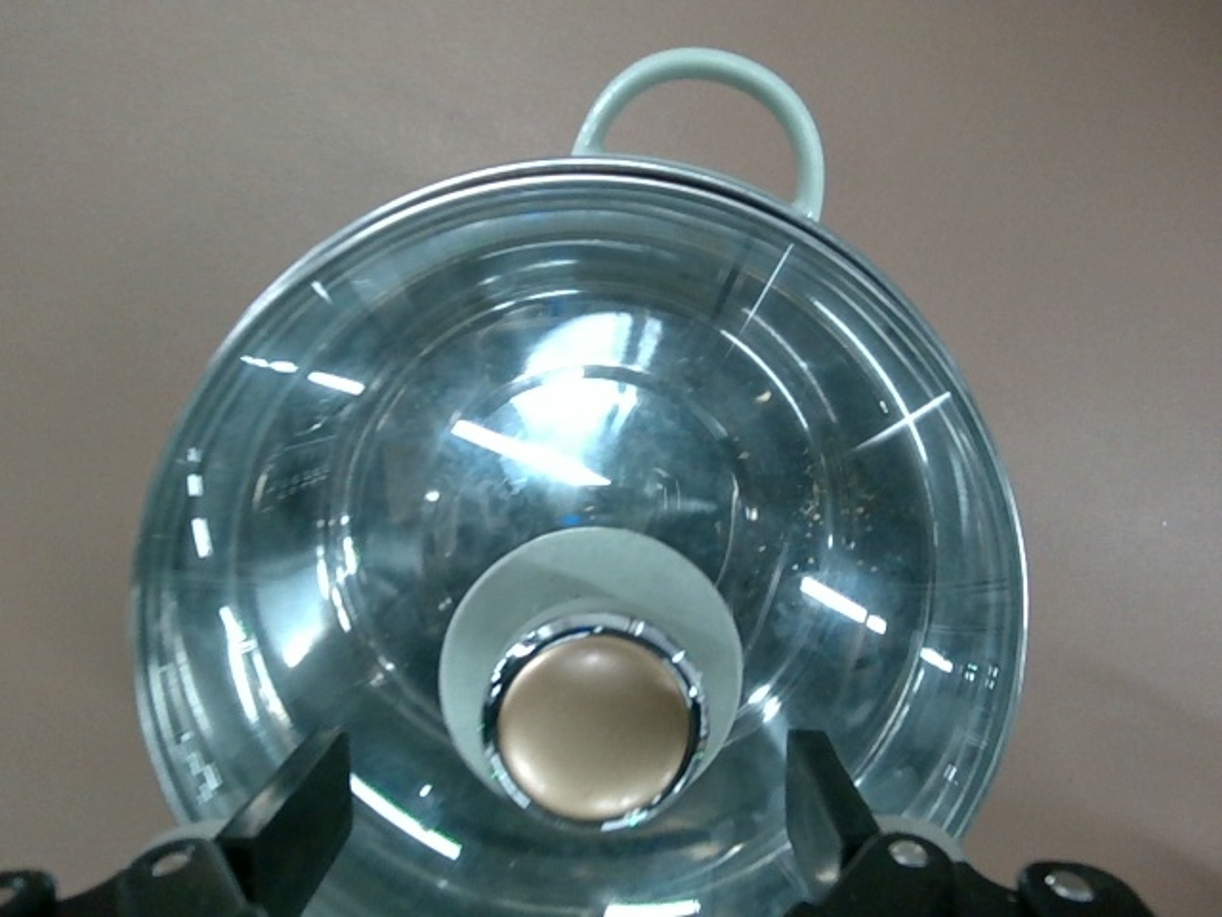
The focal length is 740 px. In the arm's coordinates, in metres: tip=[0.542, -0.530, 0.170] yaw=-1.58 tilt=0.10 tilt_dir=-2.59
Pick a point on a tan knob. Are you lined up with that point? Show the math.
Tan knob: pixel (594, 726)
Going straight down, the gripper lands at: (570, 746)
Gap right in the image: about 0.005 m
Gap up in the image: about 0.016 m
Image right, in the arm's axes = (cos(yaw), sin(yaw)) = (cos(-1.58), sin(-1.58)) = (-0.009, -1.000)
Image up, in the arm's axes = (-sin(yaw), cos(yaw)) = (1.000, -0.009)
Move = gap right * image right + gap up * image up = 0.005 * (-0.009, -1.000) + 0.016 * (1.000, -0.009) = (0.016, -0.005) m
Target = tip + move = (0.542, -0.530) + (0.016, -0.005) = (0.558, -0.535) m
Length of the move = sqrt(0.016^2 + (-0.005)^2) = 0.017 m
Lined up (within 0.02 m)? 0.017 < 0.02, so yes
